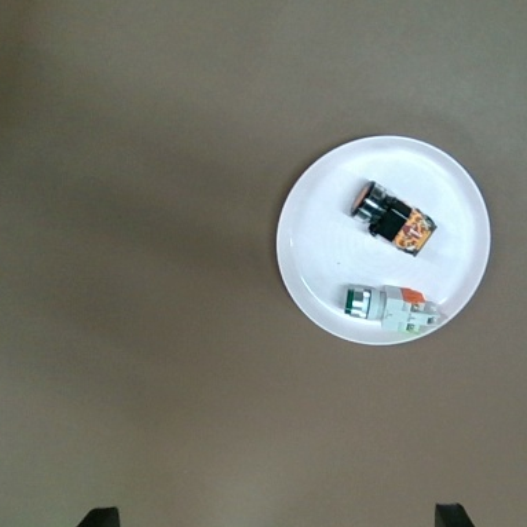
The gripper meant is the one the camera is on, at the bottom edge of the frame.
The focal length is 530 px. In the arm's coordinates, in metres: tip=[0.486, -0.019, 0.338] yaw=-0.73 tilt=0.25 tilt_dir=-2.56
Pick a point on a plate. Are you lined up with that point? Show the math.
Plate: at (329, 253)
Spot straight below the gripper: (321, 256)
Gap right in the picture ~ 0.008 m
Gap up in the picture ~ 0.002 m
Picture right, in the arm's axes = (cos(yaw), sin(yaw)) = (cos(-0.73), sin(-0.73)) = (0.745, -0.667)
Picture up, in the arm's axes = (-sin(yaw), cos(yaw)) = (0.667, 0.745)
Move = gap right * picture right + gap up * picture up = 0.008 * (0.745, -0.667) + 0.002 * (0.667, 0.745) = (0.007, -0.004) m
Target = tip + move = (0.486, -0.019) + (0.007, -0.004) = (0.493, -0.023) m
Length of the move = sqrt(0.007**2 + (-0.004)**2) = 0.008 m
Lined up (within 0.02 m)? 0.008 < 0.02, so yes
